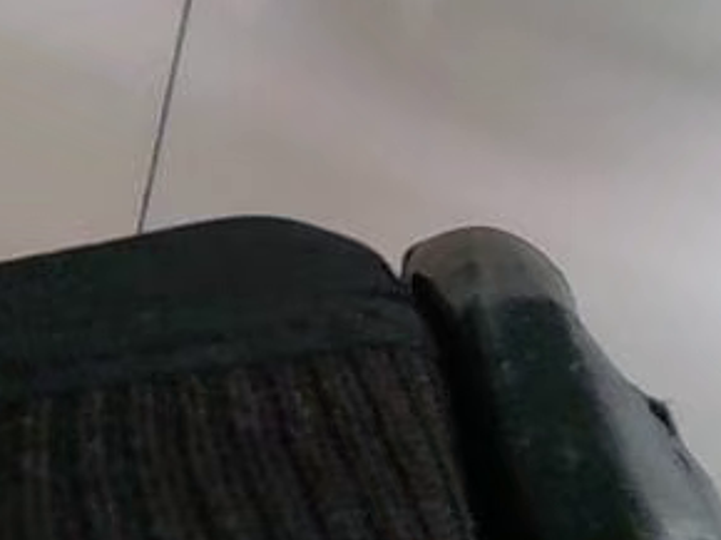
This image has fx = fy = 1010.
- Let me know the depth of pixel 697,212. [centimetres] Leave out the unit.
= 64.7
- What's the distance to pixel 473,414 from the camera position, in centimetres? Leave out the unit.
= 6.6
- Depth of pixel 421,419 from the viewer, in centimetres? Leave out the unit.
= 6.5
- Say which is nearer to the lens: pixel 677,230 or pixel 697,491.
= pixel 697,491
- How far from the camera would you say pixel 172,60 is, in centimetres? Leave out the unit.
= 72.8
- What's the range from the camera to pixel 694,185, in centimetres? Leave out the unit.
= 65.1
